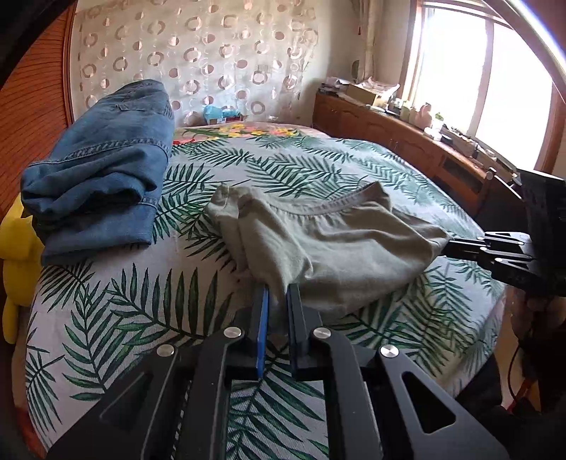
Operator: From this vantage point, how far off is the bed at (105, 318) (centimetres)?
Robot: 12.3 centimetres
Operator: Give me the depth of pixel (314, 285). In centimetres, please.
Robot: 12.6 centimetres
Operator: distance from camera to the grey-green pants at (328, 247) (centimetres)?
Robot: 15.2 centimetres
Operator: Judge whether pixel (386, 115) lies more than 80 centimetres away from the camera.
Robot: Yes
